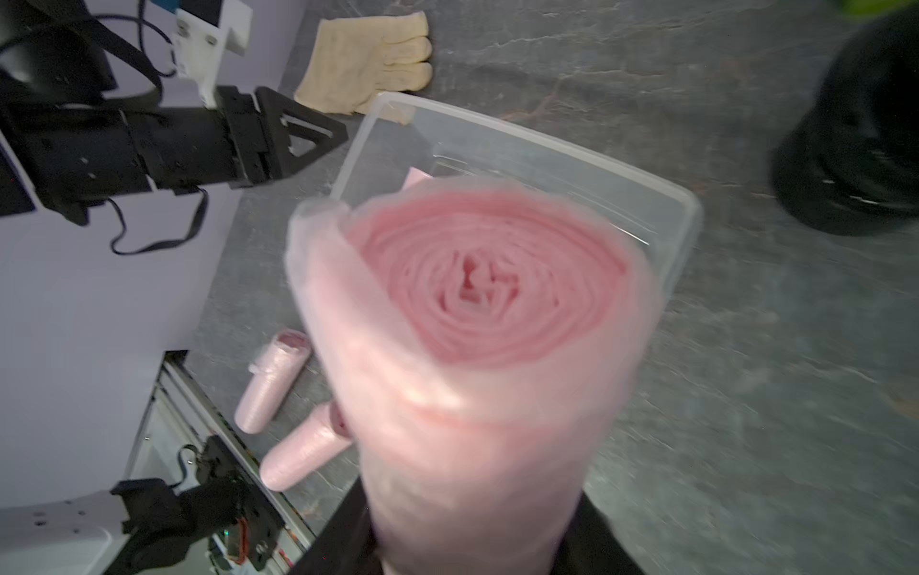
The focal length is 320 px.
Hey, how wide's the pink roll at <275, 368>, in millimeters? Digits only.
55
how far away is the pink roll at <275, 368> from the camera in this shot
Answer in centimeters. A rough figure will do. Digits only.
40
